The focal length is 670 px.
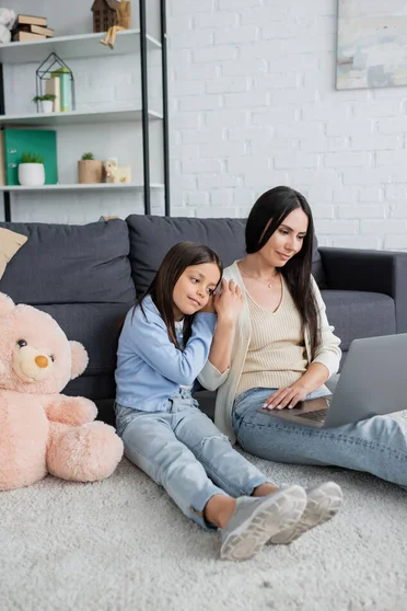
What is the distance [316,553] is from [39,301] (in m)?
1.38

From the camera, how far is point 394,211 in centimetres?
348

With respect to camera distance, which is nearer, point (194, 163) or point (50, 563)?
point (50, 563)

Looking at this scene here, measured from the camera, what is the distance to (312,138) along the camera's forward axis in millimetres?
3537

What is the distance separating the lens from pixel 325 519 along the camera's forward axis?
120cm

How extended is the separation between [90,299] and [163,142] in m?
1.64

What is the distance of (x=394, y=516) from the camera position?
4.50 feet

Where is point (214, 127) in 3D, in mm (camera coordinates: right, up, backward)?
(63, 972, -3667)

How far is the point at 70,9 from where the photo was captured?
12.3 feet

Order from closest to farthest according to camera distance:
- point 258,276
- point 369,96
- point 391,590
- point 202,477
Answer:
point 391,590 → point 202,477 → point 258,276 → point 369,96

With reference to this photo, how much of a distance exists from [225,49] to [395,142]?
40.7 inches

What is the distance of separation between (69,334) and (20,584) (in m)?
0.95

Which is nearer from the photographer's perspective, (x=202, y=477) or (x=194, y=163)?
(x=202, y=477)

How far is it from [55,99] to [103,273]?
1.65 m

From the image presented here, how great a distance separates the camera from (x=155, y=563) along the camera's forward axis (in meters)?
1.19

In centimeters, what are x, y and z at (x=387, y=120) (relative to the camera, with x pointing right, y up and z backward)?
(94, 94, -343)

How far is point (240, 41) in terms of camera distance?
3.58 metres

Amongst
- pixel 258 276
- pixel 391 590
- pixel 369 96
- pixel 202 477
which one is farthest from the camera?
pixel 369 96

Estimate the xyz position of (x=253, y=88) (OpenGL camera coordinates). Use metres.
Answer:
(0.27, 1.16, -3.59)

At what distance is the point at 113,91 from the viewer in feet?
12.4

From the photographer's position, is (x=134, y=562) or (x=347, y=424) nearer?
(x=134, y=562)

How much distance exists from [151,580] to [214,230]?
5.62 ft

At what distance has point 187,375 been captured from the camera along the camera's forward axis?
5.23ft
